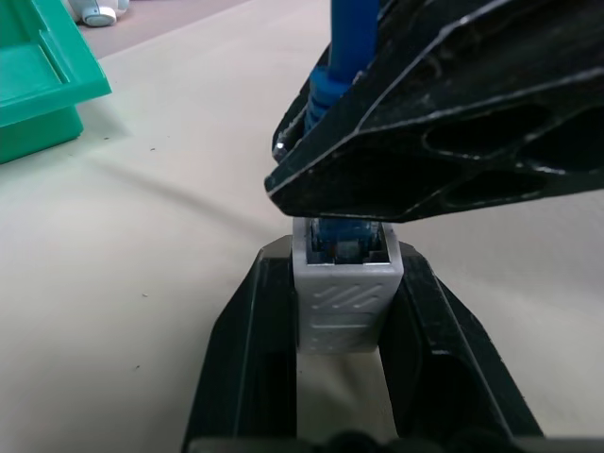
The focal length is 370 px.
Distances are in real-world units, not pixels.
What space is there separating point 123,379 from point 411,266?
0.073 m

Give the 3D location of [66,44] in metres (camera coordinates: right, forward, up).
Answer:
(-0.090, 0.142, 0.071)

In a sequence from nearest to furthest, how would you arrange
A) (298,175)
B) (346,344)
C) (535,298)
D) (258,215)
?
(298,175)
(346,344)
(535,298)
(258,215)

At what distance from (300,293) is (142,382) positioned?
0.159 feet

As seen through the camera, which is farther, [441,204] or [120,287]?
[120,287]

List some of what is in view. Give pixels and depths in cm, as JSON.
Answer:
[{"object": "white coupler", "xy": [345, 300], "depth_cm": 7.2}]

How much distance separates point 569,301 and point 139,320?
121mm

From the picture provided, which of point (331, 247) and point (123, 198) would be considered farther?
point (123, 198)

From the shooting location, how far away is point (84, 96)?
0.478 feet

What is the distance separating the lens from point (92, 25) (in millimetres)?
311

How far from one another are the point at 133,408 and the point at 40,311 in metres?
0.043

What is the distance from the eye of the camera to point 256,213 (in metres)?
0.135

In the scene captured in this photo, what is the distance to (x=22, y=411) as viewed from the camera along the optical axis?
0.083 metres

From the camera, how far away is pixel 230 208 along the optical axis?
13.7 cm

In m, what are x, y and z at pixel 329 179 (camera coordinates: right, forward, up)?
(0.004, 0.054, 0.007)

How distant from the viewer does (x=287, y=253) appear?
80 millimetres

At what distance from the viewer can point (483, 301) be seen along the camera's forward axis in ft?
0.339

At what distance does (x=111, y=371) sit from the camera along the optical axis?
90 millimetres
